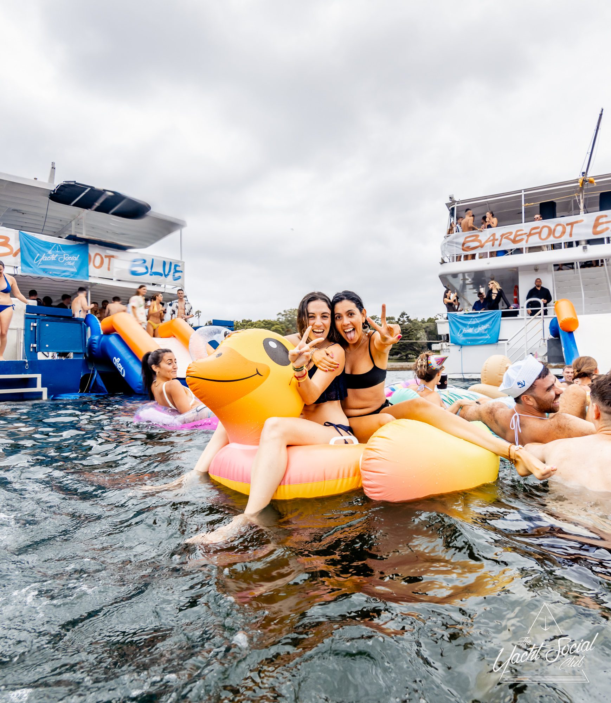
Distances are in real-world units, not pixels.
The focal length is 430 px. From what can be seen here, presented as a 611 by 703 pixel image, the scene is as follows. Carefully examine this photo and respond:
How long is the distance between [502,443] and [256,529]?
1826 millimetres

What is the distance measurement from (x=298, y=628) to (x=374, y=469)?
1.29m

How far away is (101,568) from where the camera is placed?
6.23 feet

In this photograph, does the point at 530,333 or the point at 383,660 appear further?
the point at 530,333

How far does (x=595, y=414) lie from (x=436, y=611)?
1.72m

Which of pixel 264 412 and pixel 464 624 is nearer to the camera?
pixel 464 624

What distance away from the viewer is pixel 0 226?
12125mm

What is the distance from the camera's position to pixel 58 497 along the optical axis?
113 inches

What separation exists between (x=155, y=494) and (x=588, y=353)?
11032 mm

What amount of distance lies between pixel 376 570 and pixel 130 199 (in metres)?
12.7

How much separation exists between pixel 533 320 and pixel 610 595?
465 inches

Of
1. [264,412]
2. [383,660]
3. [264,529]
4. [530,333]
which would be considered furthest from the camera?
[530,333]

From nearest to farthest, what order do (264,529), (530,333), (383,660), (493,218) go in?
(383,660), (264,529), (530,333), (493,218)

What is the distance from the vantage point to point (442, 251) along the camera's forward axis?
14555 millimetres

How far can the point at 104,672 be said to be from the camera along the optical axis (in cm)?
125

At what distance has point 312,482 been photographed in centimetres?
277

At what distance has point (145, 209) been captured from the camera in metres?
12.8

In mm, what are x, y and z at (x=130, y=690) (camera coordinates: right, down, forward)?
(-477, 928, 1179)

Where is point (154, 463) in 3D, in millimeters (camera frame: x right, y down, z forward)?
(-1329, 988, 3803)

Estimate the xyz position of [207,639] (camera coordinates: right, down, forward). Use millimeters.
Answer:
(-314, 928, 1389)

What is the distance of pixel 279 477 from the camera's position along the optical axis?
267cm

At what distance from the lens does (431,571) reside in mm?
1834
